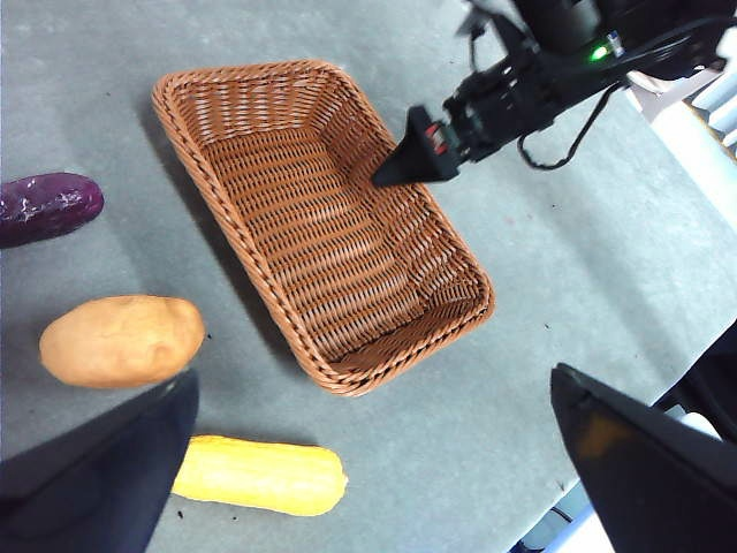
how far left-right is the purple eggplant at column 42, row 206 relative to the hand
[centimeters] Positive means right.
-22.6
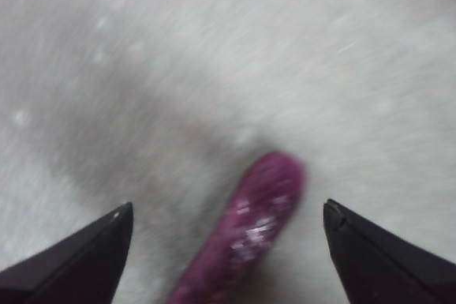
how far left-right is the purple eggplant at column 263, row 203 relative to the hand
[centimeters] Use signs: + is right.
2.0
